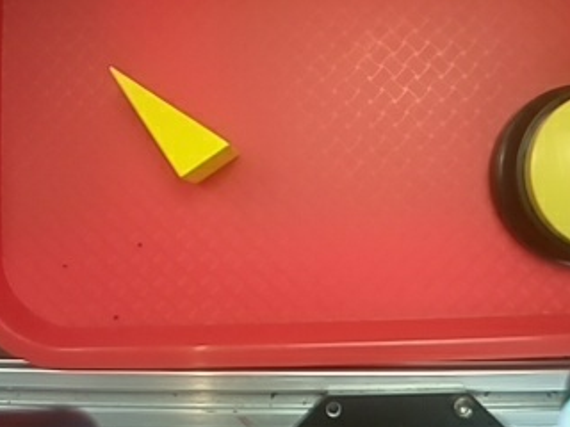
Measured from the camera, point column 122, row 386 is 28.7 centimeters away.
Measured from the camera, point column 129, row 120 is 29.4 centimeters away.
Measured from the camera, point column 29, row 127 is 29.8 centimeters away.
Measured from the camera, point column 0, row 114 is 30.0 centimeters away.
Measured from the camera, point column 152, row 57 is 29.6 centimeters away.
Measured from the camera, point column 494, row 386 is 26.4 centimeters away.
